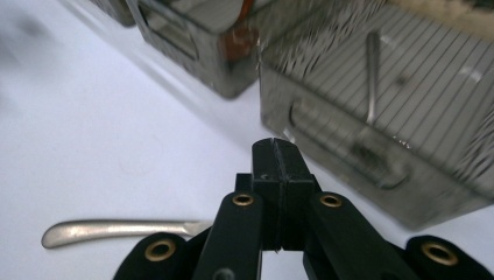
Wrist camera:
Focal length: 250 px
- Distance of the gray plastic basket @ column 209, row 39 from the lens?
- Approximately 191 mm.
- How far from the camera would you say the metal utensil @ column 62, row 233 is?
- Close to 188 mm.
